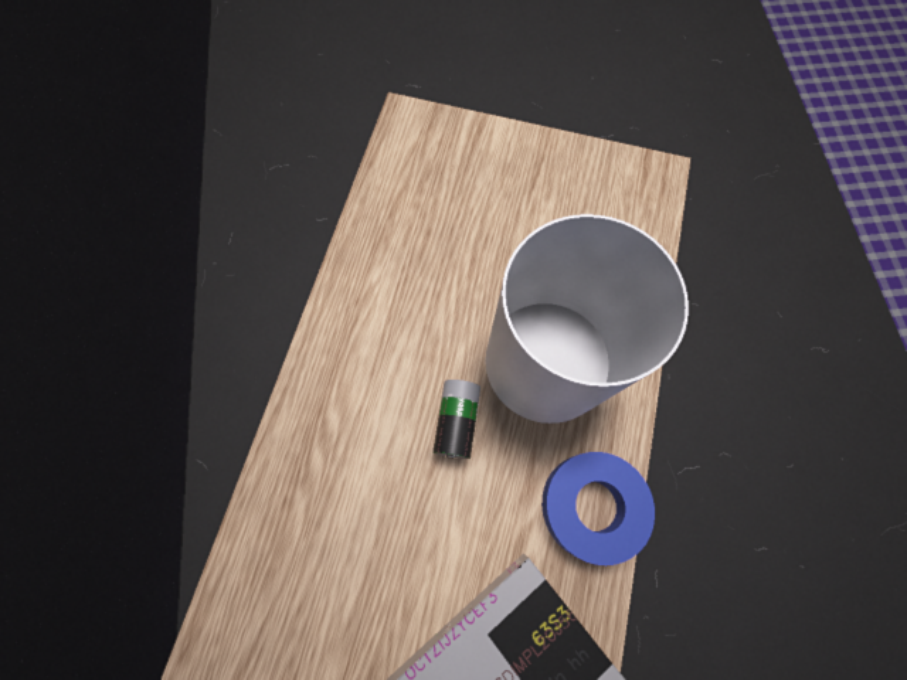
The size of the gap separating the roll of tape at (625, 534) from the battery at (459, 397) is 0.054 metres.
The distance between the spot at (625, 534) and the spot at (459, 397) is 0.136 metres.
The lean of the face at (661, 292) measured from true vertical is 0 deg.
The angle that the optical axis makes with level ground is 72 deg.
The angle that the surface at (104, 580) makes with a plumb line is 0 deg.
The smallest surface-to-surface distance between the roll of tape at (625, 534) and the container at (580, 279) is 0.024 metres.
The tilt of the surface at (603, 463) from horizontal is 0 deg.
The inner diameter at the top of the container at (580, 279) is 0.089 metres.
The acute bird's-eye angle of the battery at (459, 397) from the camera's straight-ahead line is 8 deg.
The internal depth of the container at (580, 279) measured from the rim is 0.120 metres.
